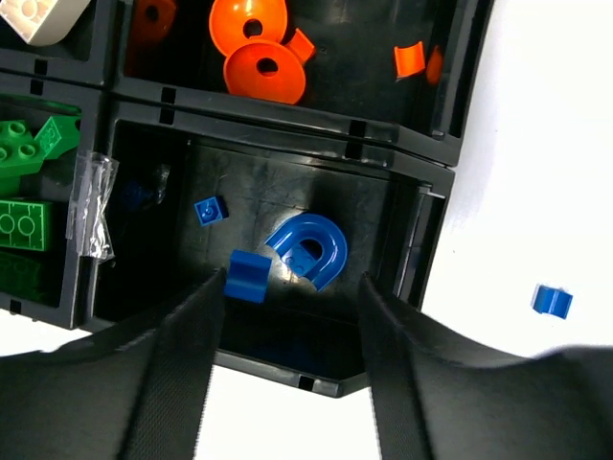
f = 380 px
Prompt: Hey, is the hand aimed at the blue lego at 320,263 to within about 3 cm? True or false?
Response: False.

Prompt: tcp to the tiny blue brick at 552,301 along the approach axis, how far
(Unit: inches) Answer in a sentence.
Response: The approach-axis offset between the TCP and the tiny blue brick at 552,301 is 1.4 in.

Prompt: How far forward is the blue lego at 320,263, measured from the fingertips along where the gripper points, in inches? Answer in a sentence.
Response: The forward distance from the fingertips along the gripper's axis to the blue lego at 320,263 is 2.2 in.

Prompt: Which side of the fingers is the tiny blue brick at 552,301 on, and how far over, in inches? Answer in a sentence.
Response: I need to move sideways to line up with the tiny blue brick at 552,301, and the move is 6.3 in to the right.

